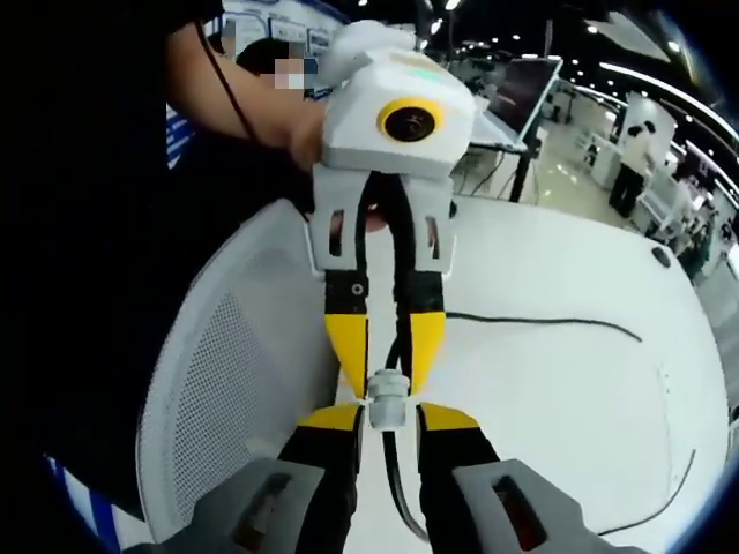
How much farther the spot at pixel (527, 120) is than the gland @ (386, 399) from the camera: 23.0 cm.
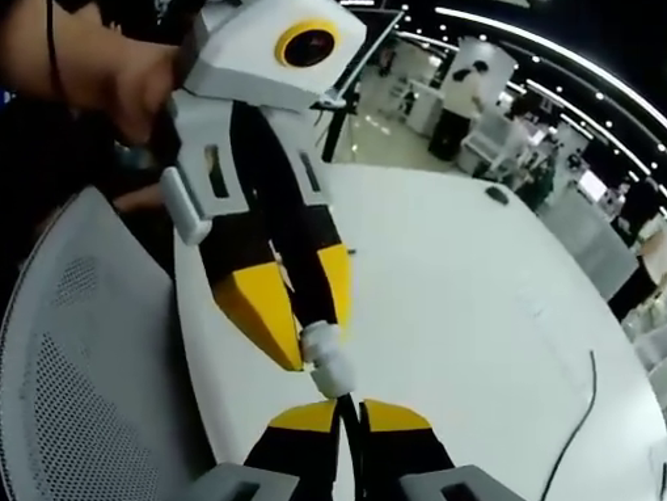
How much farther the spot at pixel (127, 220) is than the spot at pixel (157, 344) from the camera: 26.1 cm.
